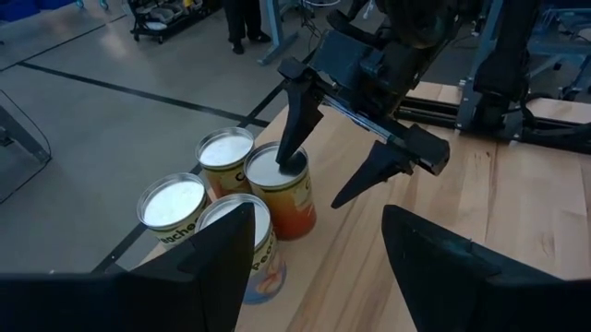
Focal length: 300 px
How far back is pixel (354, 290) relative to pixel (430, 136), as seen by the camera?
~21.7 centimeters
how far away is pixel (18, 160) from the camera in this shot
~221.2 centimeters
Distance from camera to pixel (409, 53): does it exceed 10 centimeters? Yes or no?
yes
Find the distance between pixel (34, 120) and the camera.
~260.9 centimeters
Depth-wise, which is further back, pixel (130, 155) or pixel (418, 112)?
pixel (130, 155)
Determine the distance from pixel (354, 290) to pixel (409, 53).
~35.0 centimeters
